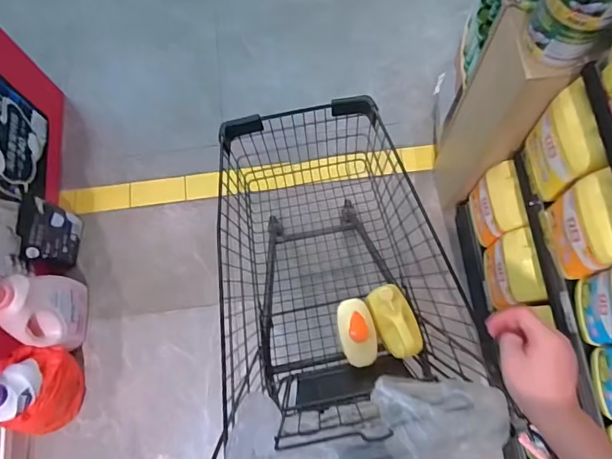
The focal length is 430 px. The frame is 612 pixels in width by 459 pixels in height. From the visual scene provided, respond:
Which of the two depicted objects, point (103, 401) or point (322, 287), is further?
point (103, 401)

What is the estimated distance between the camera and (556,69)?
33.77 inches

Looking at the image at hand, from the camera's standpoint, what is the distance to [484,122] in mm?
1113

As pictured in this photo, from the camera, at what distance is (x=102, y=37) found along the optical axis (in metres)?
1.82

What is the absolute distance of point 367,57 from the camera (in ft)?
5.85

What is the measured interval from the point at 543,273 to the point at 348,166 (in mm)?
537

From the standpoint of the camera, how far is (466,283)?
1.41 meters

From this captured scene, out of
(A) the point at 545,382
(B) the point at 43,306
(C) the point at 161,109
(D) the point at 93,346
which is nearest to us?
(A) the point at 545,382

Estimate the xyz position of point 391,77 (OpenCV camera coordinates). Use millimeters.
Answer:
(341, -595, 1731)

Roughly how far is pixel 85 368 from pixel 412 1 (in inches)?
70.85

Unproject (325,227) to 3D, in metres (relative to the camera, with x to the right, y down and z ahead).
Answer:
(0.051, -0.005, 1.088)

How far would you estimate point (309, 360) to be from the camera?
3.332 feet

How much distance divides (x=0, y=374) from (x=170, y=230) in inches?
24.37

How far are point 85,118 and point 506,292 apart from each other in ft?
5.24

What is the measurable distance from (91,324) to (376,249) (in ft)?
3.23

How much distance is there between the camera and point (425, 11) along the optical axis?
1745 millimetres

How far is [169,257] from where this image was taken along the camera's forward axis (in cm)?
151.3

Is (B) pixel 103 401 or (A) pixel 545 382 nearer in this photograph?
(A) pixel 545 382

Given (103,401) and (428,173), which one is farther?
(428,173)

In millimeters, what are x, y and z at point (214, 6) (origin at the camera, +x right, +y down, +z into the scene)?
(-364, -898, 1840)

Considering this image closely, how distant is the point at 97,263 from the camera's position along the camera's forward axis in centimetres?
151.1

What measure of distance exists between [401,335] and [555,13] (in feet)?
2.10

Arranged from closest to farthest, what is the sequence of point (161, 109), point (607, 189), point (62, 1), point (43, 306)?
point (607, 189) < point (43, 306) < point (161, 109) < point (62, 1)
